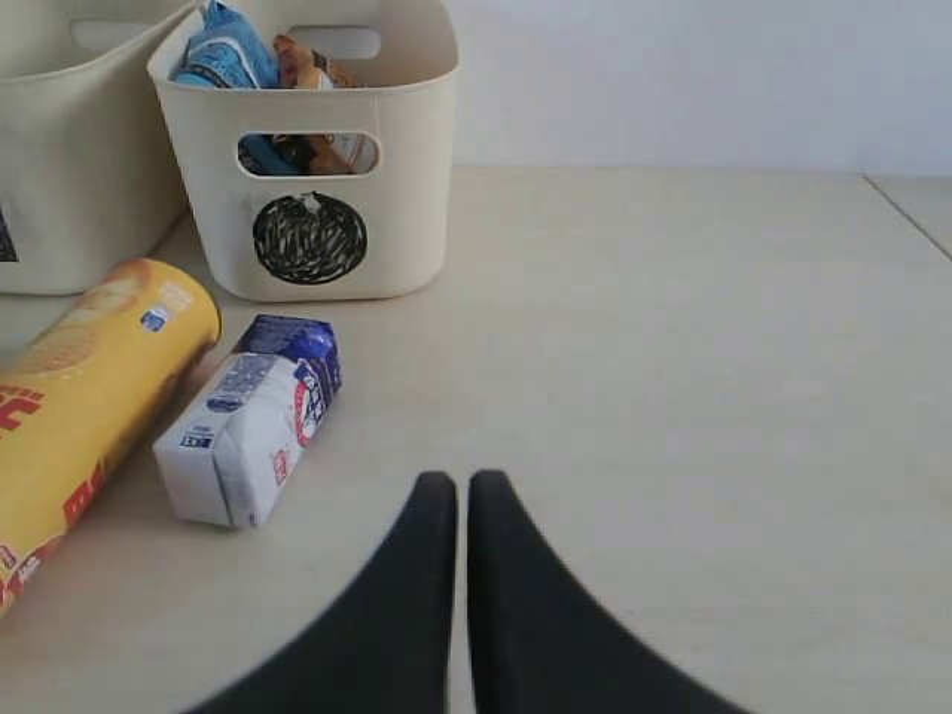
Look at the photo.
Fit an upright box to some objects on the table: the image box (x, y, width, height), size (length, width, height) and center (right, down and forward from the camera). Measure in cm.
white blue carton: [153, 315, 189, 213], [10.1, 4.5, 5.0], [-10.2, 3.0, 35.6] cm

